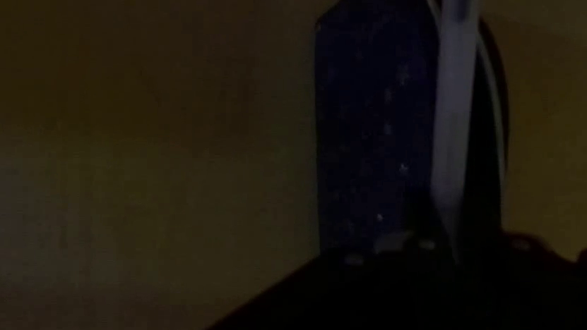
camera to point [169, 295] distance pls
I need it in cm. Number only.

30.8

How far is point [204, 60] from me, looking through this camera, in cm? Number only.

28.4

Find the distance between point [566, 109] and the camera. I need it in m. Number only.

0.328

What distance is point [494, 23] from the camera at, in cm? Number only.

30.6

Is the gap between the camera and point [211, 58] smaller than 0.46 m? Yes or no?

Yes.

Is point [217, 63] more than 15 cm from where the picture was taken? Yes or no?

Yes.

